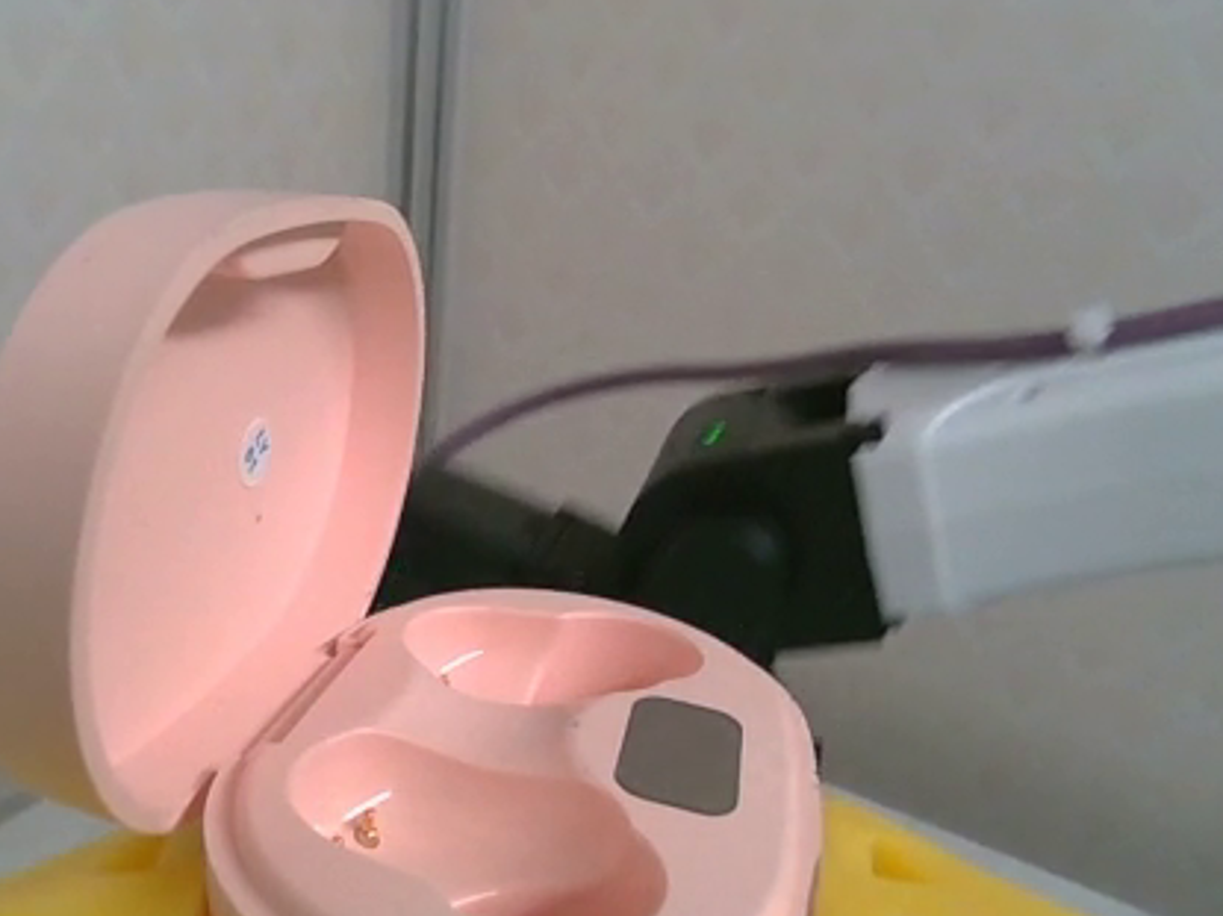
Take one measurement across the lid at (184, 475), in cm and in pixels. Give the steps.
Actual span ≈ 3.8 cm
Edges: (89, 808), (264, 197)
Span in pixels = √((264 − 89)² + (808 − 197)²) = 636 px
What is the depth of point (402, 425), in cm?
10.9
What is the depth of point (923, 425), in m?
0.277
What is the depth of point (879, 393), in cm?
30.0
